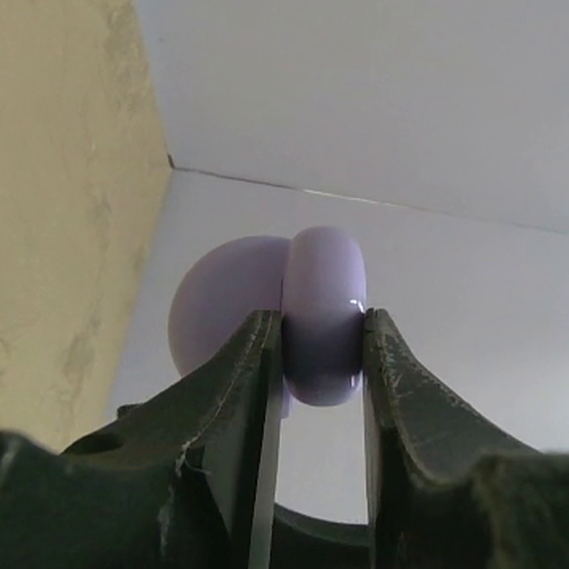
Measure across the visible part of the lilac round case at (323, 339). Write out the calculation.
True size ~ 4.3 cm
Opposite edges: (323, 227), (323, 405)
Size in pixels = 405 - 227 = 178 px
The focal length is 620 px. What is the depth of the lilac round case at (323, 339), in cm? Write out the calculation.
Distance = focal length * true size / size in pixels = 620 * 4.3 / 178 = 15.0 cm
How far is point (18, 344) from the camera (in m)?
0.449
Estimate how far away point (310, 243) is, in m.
0.153
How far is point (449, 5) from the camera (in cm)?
58.8
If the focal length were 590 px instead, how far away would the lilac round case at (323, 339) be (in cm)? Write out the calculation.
Distance = focal length * true size / size in pixels = 590 * 4.3 / 178 = 14.3 cm
